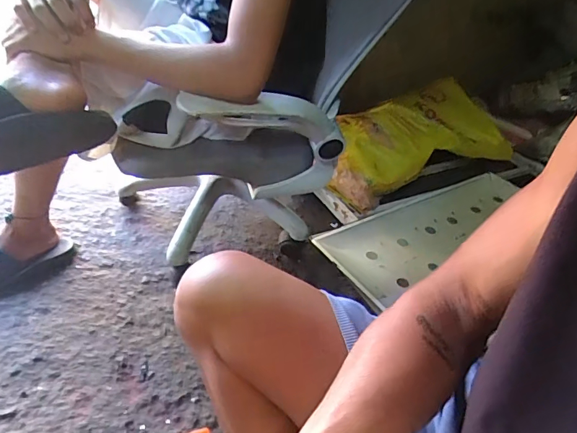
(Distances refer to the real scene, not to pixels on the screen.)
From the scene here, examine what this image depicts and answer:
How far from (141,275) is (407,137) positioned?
2.523 ft

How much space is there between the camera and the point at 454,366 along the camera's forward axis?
1.207 feet

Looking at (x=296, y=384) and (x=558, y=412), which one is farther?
(x=296, y=384)

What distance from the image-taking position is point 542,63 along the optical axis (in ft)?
4.500

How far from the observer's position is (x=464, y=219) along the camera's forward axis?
1.158 m

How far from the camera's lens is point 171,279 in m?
1.016

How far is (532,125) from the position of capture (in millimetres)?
1449

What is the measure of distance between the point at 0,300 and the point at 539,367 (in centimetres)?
103.0

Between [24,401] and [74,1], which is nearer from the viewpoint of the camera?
[74,1]

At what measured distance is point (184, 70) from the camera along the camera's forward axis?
726 mm

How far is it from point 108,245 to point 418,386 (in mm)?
921

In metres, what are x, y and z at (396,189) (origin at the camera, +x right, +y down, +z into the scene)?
(0.294, -0.073, 1.188)

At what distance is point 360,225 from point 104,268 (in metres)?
0.621

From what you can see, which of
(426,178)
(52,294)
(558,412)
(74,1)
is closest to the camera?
(558,412)

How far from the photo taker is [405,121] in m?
1.222

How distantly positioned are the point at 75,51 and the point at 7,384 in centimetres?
60.9

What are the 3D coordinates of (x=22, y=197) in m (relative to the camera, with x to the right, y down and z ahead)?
(-0.577, -0.042, 0.949)

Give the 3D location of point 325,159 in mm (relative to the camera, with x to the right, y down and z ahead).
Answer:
(76, -116, 881)

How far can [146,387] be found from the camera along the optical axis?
0.822m

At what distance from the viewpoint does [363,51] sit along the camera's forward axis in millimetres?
742

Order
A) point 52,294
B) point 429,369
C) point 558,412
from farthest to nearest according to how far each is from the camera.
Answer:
point 52,294 → point 429,369 → point 558,412

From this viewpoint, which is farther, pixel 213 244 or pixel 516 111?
pixel 516 111

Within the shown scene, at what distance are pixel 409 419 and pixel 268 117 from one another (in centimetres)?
50.8
